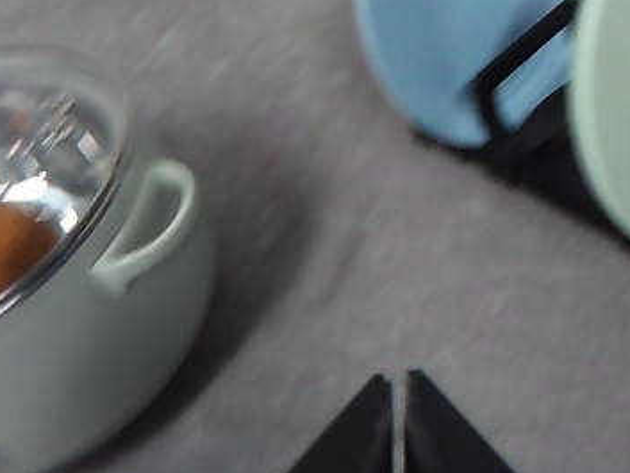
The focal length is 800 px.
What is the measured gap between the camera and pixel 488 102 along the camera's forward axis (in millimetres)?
493

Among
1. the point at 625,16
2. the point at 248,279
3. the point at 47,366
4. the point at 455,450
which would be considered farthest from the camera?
the point at 248,279

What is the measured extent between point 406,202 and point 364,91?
5.08 inches

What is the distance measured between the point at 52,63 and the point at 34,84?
0.020 m

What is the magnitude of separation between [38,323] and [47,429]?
0.065 m

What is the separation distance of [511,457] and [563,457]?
26 millimetres

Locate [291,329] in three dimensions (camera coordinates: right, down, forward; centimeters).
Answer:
(-1.4, 5.6, 49.7)

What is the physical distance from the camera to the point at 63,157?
0.531 metres

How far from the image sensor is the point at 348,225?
0.539 metres

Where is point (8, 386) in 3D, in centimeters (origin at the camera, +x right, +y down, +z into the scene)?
(-14.3, 7.0, 40.1)

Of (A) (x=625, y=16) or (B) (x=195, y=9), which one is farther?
(B) (x=195, y=9)

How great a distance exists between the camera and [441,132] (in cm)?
49.9

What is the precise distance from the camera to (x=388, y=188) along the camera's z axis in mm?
551

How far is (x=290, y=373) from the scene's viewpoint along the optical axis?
18.76 inches

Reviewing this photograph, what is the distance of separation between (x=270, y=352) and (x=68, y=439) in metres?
0.118

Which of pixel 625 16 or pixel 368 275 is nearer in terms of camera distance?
pixel 625 16

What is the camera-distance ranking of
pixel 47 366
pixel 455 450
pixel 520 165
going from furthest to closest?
pixel 520 165
pixel 47 366
pixel 455 450

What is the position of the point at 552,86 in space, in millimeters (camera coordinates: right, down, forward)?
(162, -103, 536)

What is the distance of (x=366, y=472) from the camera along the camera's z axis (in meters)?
0.093

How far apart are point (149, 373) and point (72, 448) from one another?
0.172 feet

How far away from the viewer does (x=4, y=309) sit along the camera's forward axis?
1.255 feet

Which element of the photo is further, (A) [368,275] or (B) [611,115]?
(A) [368,275]

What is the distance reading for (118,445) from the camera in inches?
18.86
